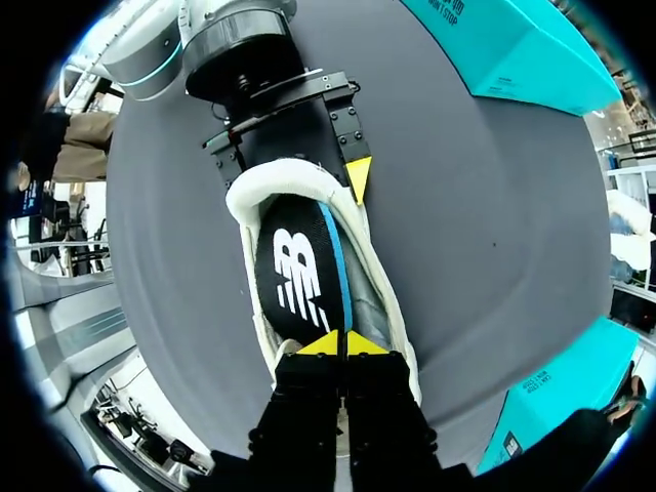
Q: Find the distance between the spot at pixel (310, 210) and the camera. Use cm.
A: 11.0 cm
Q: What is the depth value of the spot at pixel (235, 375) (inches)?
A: 9.0 in
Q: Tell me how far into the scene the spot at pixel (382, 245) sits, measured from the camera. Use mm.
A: 197 mm
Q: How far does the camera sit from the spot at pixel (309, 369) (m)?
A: 0.075 m
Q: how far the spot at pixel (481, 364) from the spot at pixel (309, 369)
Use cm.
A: 24.4 cm
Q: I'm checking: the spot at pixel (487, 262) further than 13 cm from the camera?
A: Yes
